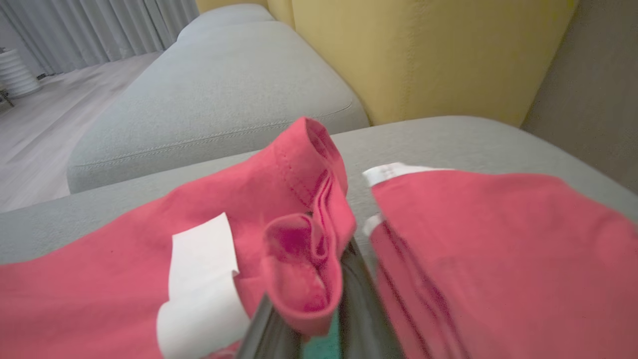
Looking at this photo, would you say the point at (365, 46) is nearer to the camera than the point at (587, 273)?
No
Checking: how far is the point at (566, 147) from my camera right now, in cm? Roughly is fine. Leave out the unit.
43
So how far is the point at (96, 35) from the point at (566, 147), in cm? Roughly is fine. Leave out the unit.
393
I'm trying to figure out if the point at (523, 115) or the point at (131, 59) is closer to the camera. Which?
point at (523, 115)
How far back from the lens is the point at (96, 35), in cm? Roughly is fine. Leave out the unit.
252
Give me the direct distance from the point at (365, 46) to the point at (523, 115). (Unit: cm) Roughly is fine. Leave out the unit.
34
Say the depth of the point at (512, 179). (Unit: cm) Roughly is fine. Leave out the unit.
14
Give an estimate of the distance between the point at (587, 273) and the point at (131, 59). (Unit: cm) Roughly is fine. Leave out the unit.
366
